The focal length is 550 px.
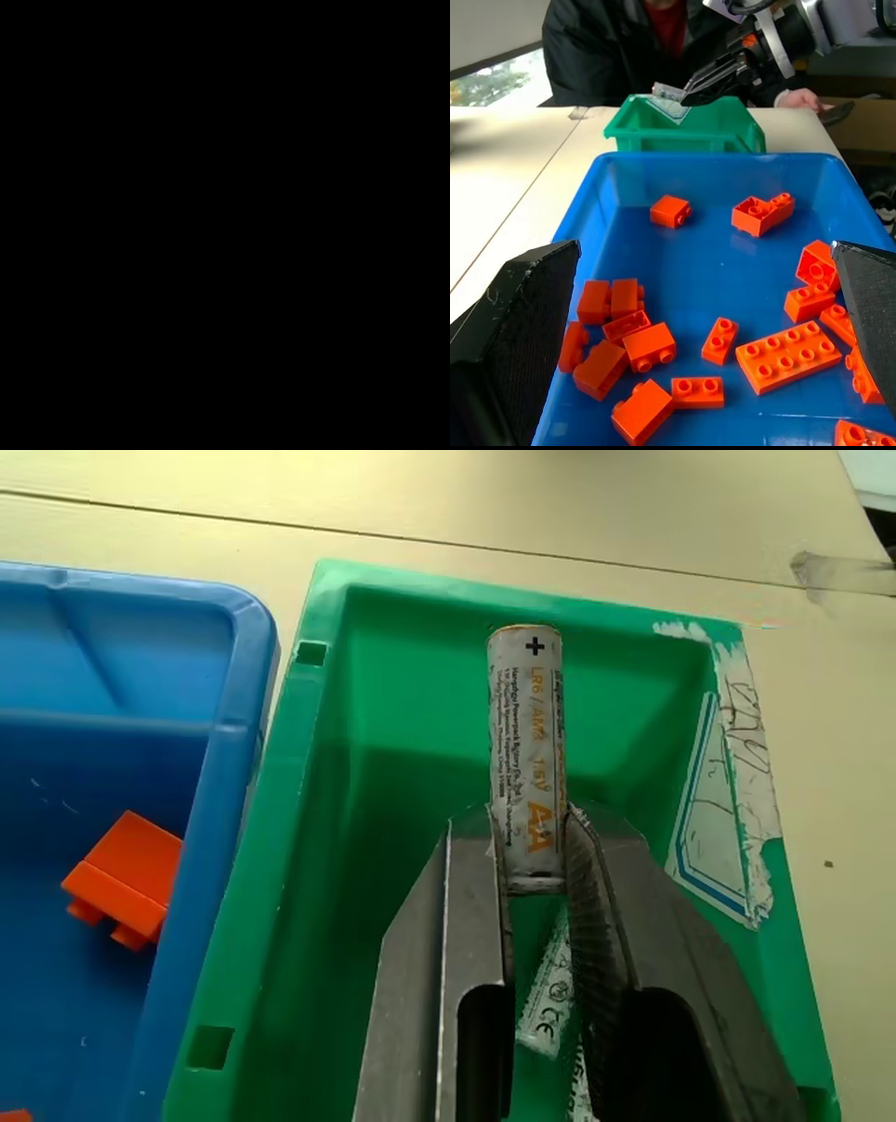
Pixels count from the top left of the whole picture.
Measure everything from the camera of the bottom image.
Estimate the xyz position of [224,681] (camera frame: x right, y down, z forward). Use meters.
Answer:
(-0.056, -0.027, 0.143)

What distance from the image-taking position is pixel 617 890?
6.7 centimetres

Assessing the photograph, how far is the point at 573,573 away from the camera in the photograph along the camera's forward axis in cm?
27.4

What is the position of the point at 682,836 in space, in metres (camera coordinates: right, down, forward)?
(0.067, 0.014, 0.153)

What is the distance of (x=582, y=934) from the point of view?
0.075 meters

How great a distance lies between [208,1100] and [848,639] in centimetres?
34.5

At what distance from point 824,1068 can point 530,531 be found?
0.258m

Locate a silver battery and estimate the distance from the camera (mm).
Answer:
(525,779), 94 mm

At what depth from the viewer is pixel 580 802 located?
0.092m

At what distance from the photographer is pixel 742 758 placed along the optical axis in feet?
0.463

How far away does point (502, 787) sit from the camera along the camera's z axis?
0.311ft

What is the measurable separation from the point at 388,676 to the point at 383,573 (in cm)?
3.1

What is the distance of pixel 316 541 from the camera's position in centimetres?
26.1

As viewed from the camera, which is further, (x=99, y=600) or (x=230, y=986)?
(x=99, y=600)

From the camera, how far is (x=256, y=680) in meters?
0.145

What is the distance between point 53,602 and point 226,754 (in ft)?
0.231

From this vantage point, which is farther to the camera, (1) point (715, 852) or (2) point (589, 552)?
(2) point (589, 552)
